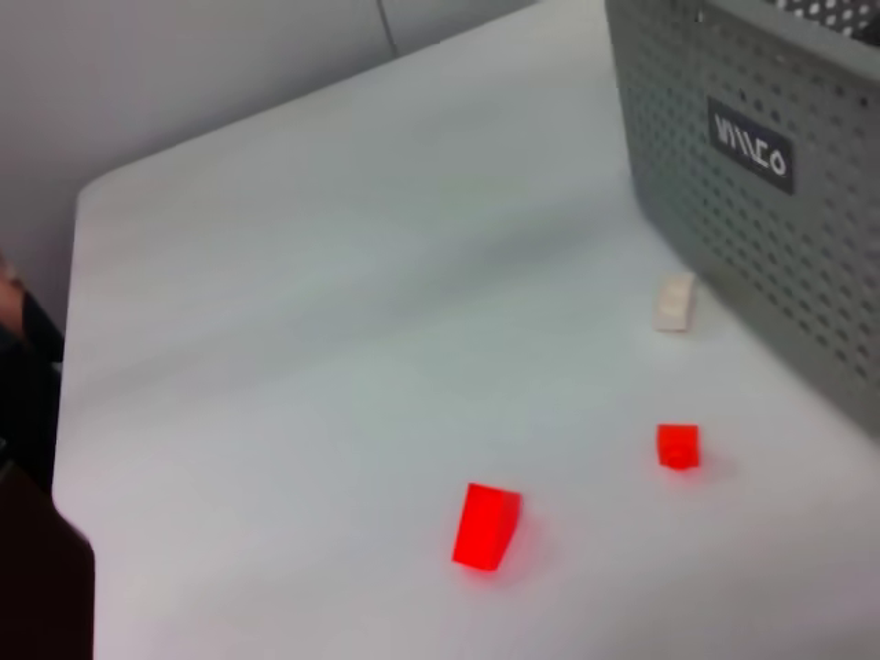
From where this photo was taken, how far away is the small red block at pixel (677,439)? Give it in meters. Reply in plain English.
Looking through the camera, the small red block at pixel (677,439) is about 0.334 meters away.
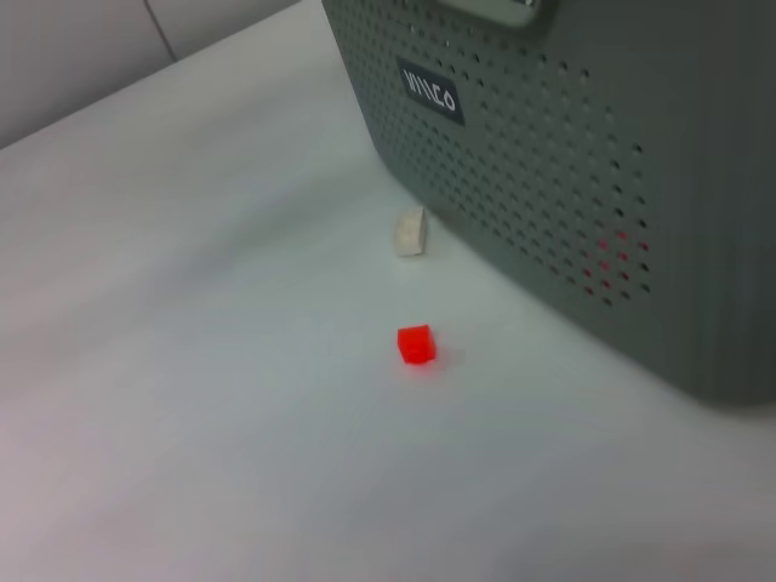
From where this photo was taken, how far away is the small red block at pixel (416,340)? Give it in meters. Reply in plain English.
Looking through the camera, the small red block at pixel (416,340) is about 0.355 meters away.
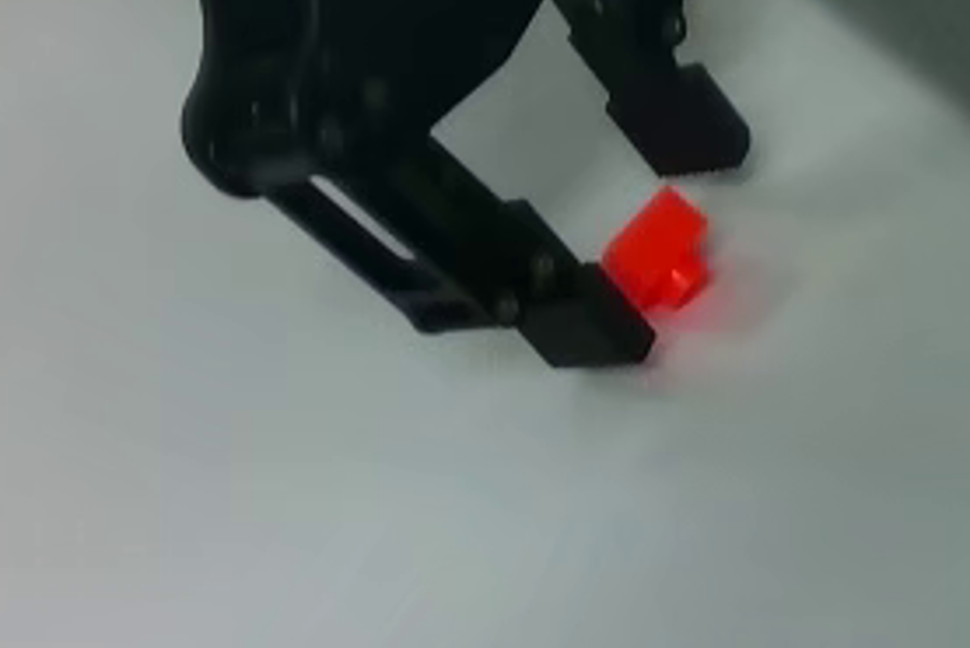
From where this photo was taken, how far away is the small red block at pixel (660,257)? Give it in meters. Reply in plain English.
Looking through the camera, the small red block at pixel (660,257) is about 0.339 meters away.
